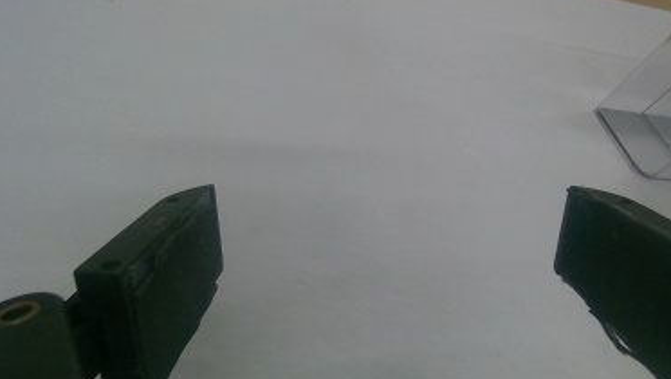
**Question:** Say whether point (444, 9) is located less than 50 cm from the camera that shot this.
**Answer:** yes

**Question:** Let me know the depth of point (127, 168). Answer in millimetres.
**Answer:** 139 mm

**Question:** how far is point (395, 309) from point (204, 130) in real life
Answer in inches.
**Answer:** 3.9 in

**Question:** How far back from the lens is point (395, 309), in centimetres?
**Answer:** 13.0 cm

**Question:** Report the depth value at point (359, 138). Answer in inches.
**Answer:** 7.0 in

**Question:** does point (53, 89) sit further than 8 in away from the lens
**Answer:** no

